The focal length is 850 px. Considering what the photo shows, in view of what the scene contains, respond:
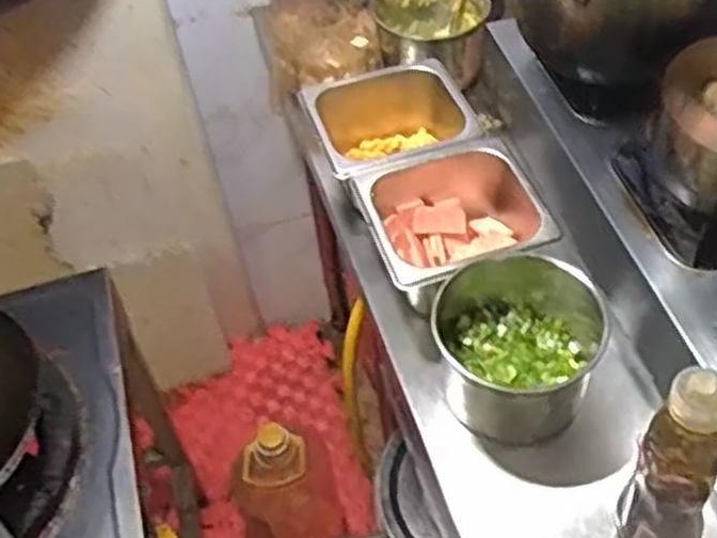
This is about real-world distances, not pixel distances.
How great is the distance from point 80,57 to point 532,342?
781 mm

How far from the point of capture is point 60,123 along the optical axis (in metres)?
1.281

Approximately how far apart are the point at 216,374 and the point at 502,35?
2.986 feet

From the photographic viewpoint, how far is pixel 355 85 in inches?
40.37

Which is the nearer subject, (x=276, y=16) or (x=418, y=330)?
(x=418, y=330)

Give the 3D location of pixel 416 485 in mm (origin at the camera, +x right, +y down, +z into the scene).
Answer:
(83, 299, 1202)

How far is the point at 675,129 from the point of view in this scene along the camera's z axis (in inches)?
28.89

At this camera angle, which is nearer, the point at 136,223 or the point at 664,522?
the point at 664,522

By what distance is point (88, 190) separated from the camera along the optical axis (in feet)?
4.462

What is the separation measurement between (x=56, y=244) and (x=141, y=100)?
0.296m

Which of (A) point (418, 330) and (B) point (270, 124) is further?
(B) point (270, 124)

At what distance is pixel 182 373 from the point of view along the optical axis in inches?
63.68

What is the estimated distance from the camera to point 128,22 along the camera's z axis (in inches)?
48.31

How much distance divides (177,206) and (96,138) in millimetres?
175

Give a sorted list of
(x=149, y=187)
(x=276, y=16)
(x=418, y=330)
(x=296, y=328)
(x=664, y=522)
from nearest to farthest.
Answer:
(x=664, y=522) < (x=418, y=330) < (x=276, y=16) < (x=149, y=187) < (x=296, y=328)

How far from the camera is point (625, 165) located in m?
0.809

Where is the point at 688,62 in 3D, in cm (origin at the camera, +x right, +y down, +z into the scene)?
(33.1, -20.7, 81.2)

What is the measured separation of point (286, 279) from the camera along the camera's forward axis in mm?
1621

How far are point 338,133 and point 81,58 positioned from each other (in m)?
0.430

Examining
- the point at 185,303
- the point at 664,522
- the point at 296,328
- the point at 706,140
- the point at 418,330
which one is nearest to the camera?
the point at 664,522

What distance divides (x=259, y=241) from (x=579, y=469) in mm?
868

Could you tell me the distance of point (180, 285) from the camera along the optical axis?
151.3 centimetres

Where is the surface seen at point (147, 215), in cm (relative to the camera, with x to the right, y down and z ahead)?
(-33.4, -8.9, 140.9)
